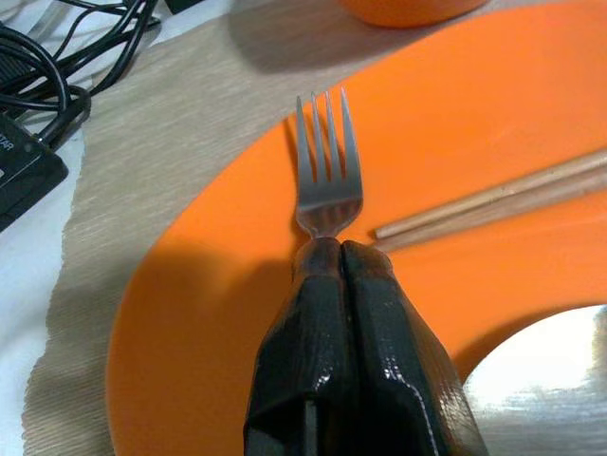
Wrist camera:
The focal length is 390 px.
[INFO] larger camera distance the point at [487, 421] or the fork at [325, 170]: the fork at [325, 170]
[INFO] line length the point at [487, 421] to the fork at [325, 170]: 10.2 centimetres
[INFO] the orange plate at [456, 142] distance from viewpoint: 14.6 centimetres
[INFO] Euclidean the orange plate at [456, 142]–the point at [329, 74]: 9.3 centimetres
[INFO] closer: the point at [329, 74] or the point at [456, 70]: the point at [456, 70]
